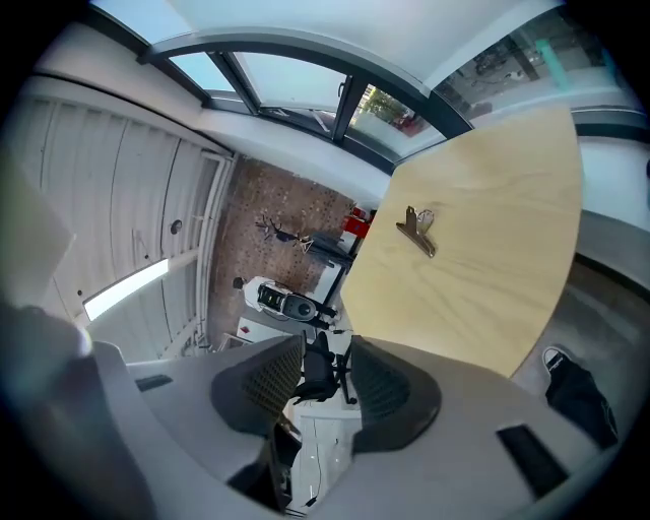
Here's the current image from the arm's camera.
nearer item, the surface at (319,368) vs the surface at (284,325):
the surface at (319,368)
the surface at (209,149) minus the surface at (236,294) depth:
-1.36 m
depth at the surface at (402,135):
1.04 m
